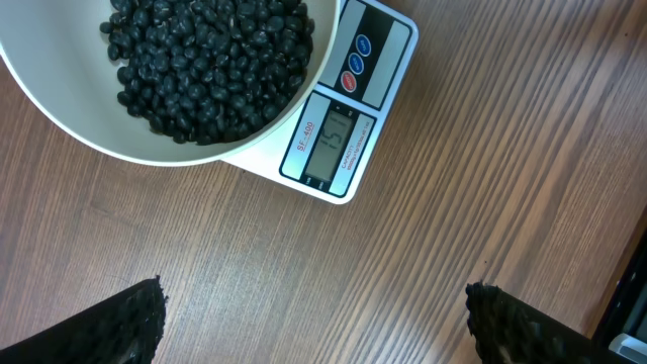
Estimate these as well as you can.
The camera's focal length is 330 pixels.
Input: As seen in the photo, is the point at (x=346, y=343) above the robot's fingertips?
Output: No.
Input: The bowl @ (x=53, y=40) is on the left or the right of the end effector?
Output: Left.
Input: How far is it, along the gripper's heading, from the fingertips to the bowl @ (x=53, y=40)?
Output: 12.7 centimeters.
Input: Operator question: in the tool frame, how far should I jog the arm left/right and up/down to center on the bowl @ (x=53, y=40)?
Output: Left by 15.1 centimeters, up by 6.4 centimeters.
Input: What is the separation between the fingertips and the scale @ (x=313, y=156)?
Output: 16.6 centimeters.
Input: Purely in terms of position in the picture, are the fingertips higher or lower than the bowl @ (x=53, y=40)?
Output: Lower.
